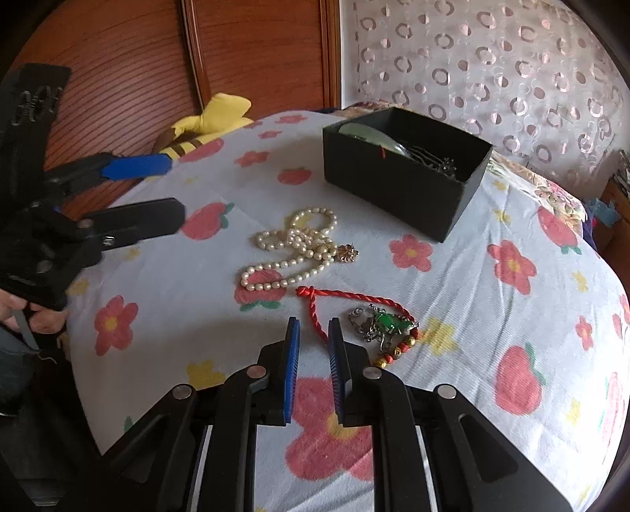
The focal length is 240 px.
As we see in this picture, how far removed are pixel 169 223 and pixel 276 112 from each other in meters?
1.057

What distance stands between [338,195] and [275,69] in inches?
37.56

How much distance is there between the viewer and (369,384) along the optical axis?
73 millimetres

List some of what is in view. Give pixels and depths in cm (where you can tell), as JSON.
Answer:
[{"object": "red cord bracelet", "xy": [347, 300]}, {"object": "bedsheet", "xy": [177, 315], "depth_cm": 14.4}]

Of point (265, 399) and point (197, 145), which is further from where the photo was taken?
point (197, 145)

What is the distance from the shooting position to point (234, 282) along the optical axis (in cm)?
15.9

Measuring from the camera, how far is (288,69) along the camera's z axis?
804 millimetres

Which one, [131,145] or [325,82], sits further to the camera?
[325,82]

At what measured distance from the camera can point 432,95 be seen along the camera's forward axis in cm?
138.1

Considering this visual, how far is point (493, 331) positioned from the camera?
0.402ft

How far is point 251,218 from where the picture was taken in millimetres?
199

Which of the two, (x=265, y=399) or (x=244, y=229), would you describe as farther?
(x=244, y=229)

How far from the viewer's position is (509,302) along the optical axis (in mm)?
133

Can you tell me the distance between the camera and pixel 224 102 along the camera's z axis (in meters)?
0.503

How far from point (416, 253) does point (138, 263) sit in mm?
233

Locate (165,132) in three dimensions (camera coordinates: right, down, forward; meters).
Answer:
(-0.385, -0.345, 0.472)

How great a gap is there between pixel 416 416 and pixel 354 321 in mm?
76

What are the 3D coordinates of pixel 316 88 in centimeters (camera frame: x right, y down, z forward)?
(1.2, -89.9, 99.0)
